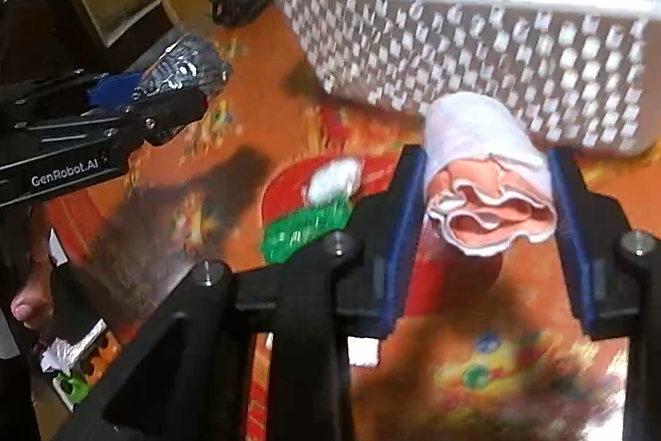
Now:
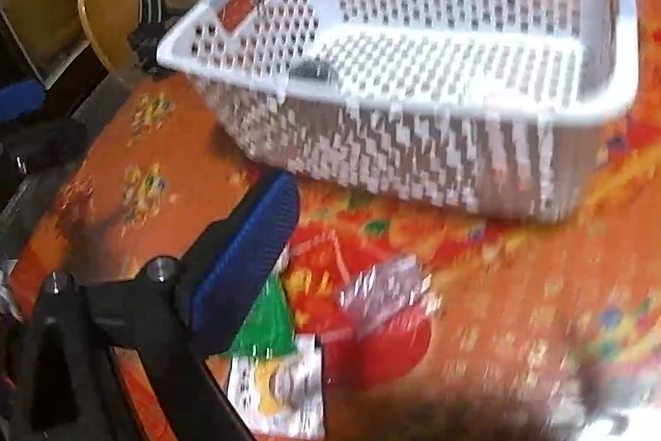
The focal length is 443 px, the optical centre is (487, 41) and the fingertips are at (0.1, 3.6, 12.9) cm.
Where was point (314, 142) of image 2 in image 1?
[403, 60]
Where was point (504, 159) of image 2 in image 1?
[595, 69]
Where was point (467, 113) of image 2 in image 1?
[569, 11]
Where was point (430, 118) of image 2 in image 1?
[532, 19]
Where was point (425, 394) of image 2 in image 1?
[492, 322]
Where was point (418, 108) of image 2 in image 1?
[522, 6]
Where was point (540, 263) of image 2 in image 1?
[617, 196]
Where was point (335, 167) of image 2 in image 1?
[419, 91]
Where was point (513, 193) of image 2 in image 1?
[598, 113]
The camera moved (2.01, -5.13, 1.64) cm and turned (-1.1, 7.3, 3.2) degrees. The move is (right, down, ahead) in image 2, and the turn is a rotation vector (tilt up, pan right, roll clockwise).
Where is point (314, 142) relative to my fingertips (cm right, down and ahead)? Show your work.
Same point in image 1: (403, 60)
Lens distortion: too large to triangulate
Estimated depth ≈ 25.0 cm
Right of the camera ≈ -10.5 cm
Down from the camera ≈ 6.1 cm
From the fingertips = (right, down, depth) - fingertips = (-10.5, 6.1, 25.0) - (0.1, 3.6, 12.9) = (-10.6, 2.5, 12.1) cm
If I closed now, would that point be between the fingertips? no
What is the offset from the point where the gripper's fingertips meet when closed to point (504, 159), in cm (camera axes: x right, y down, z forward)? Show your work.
Same point in image 1: (595, 69)
Lens distortion: small
Corrected for the turn = (595, 69) rotated by (1.1, -7.3, -3.2) degrees = (538, 56)
Parallax in y = 56 - 159 = -103 px
Pixels from centre = 56 - 41 = 15 px
Depth = (focal length × move down - pixels from centre × move ahead) / parallax = (443 × (-5.13) - 15 × 1.64) / (-103) = (-2272.59 - 24.6) / (-103) = -2297.19 / (-103) = 22.3 cm
Right of the camera = (x - centre x) × depth / focal length = (504 - 487) × 22.3 / 443 = 0.9 cm
Down from the camera = (y - centre y) × depth / focal length = (159 - 41) × 22.3 / 443 = 5.9 cm
From the fingertips = (right, down, depth) - fingertips = (0.9, 5.9, 22.3) - (0.1, 3.6, 12.9) = (0.8, 2.3, 9.4) cm
If I closed now, would that point be between the fingertips? no
